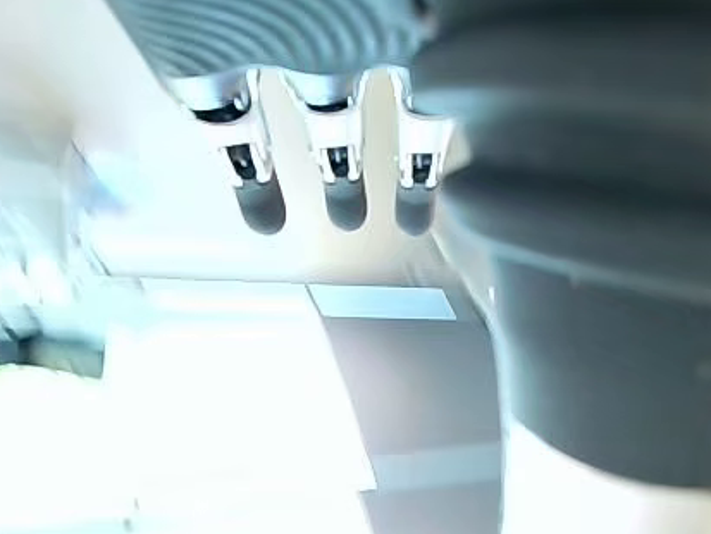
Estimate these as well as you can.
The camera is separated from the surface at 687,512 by 9 centimeters.
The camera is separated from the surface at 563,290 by 9 centimeters.
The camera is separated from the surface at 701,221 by 6 centimeters.
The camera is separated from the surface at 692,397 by 8 centimeters.
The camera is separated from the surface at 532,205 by 7 centimeters.
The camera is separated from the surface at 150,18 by 9 centimeters.
